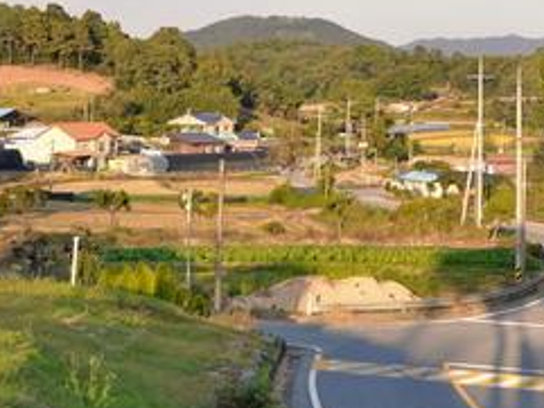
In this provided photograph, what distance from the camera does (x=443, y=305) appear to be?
45906 millimetres

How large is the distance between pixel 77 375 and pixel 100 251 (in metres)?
40.8

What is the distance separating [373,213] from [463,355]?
39161 millimetres

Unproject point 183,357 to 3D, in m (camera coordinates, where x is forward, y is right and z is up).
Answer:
(23.48, -1.79, -3.11)

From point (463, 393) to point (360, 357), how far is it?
23.8 ft

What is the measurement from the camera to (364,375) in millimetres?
28588

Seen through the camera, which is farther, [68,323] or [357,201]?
[357,201]

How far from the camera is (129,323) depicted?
2715cm

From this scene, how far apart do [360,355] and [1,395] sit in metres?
23.6

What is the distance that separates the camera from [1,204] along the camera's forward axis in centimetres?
6822

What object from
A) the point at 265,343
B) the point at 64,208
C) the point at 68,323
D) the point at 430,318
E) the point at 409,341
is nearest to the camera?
the point at 68,323

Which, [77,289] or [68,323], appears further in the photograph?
[77,289]

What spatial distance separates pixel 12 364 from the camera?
13451mm

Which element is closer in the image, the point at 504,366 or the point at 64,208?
the point at 504,366

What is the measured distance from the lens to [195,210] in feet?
238

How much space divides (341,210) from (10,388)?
61.1 meters

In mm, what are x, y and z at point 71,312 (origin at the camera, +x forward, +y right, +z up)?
(25994, -4536, -2434)

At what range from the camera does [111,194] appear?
74.2 metres

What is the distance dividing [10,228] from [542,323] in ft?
93.0

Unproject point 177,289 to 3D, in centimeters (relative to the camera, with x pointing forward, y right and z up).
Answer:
(3976, -328, -295)

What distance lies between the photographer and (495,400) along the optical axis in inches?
998

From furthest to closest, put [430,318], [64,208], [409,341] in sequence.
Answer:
1. [64,208]
2. [430,318]
3. [409,341]

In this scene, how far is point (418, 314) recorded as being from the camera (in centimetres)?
4467
